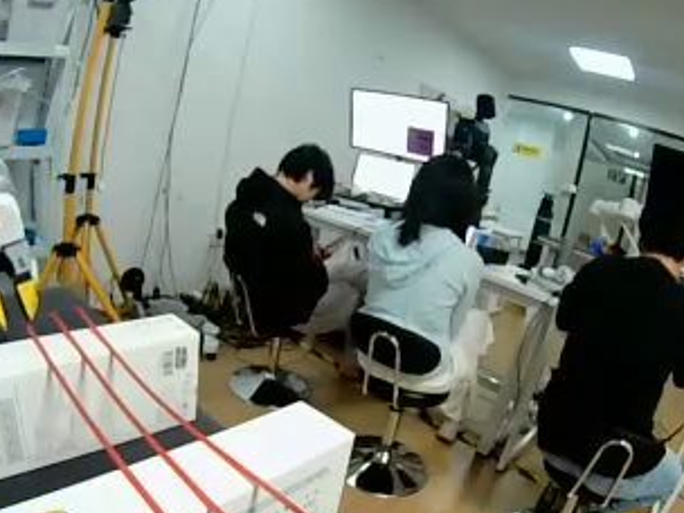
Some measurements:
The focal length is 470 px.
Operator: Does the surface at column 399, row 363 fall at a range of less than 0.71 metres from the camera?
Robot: no
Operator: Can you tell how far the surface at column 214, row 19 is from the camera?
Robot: 2.6 metres
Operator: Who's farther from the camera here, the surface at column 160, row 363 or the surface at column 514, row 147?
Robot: the surface at column 514, row 147
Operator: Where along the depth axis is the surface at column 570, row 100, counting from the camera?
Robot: 5.2 metres
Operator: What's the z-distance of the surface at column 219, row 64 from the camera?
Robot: 2.7 metres
